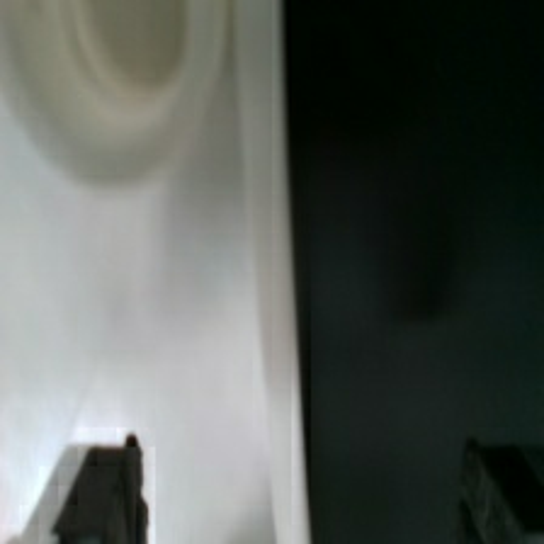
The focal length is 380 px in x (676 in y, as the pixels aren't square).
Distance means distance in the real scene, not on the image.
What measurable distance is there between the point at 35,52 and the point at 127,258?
0.032 m

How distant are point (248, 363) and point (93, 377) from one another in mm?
41

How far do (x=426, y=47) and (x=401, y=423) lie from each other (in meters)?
0.057

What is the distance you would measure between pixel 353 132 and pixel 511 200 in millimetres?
40

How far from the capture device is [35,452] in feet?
0.348

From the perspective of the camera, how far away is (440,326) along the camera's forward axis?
0.101m

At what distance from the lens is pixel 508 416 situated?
108 mm

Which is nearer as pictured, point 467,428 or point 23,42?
point 23,42

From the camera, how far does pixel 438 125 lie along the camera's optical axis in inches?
3.48

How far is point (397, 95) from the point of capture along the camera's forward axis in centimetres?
8.7

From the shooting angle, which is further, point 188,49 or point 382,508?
point 382,508

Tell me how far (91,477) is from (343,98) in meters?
0.068

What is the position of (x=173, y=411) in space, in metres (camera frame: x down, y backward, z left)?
(0.022, -0.105, 0.028)

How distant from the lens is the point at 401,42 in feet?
0.276

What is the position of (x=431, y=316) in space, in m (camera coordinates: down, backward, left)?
(0.007, -0.100, -0.040)

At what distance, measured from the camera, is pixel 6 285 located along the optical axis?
0.095 meters

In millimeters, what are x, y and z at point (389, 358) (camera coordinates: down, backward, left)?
(14, -103, -30)

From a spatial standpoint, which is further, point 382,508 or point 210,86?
point 382,508

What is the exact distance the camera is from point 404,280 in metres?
0.097

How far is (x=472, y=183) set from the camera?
0.092 meters

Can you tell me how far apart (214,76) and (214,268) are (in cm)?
2.6
